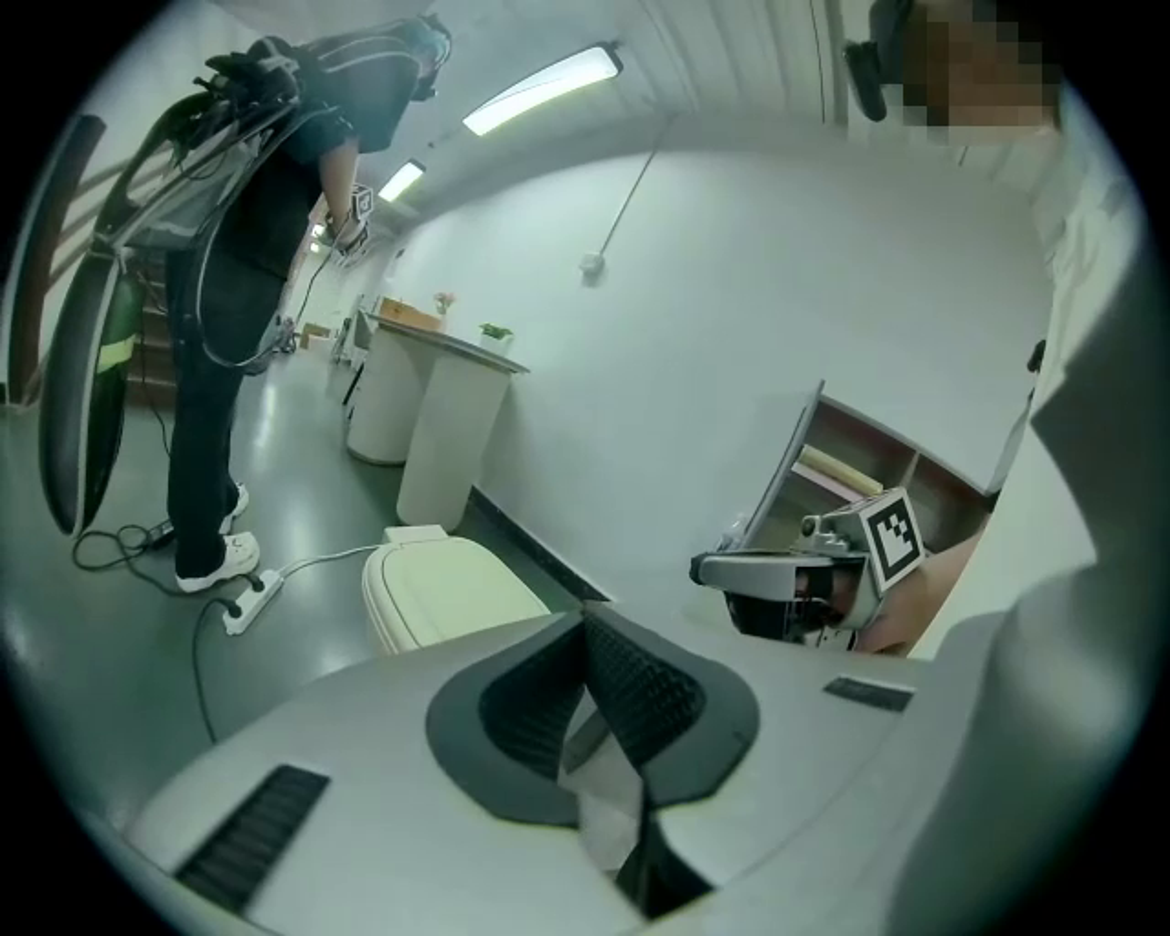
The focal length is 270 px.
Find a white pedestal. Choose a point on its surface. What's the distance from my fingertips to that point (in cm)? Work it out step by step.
Where the fingertips would meet: at (606, 593), depth ≈ 11.0 cm
White pedestal: at (465, 395), depth ≈ 96.3 cm
Ahead = object depth - fingertip depth = 96.3 - 11.0 = 85.3 cm
Right of the fingertips ≈ -46.6 cm
Down from the fingertips ≈ -32.0 cm
Total distance = sqrt(ahead^2 + right^2 + down^2) = sqrt(85.3^2 + (-46.6)^2 + (-32.0)^2) = 102.3 cm
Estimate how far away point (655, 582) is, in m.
0.96
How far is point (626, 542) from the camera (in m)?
1.03
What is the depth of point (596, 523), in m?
1.10
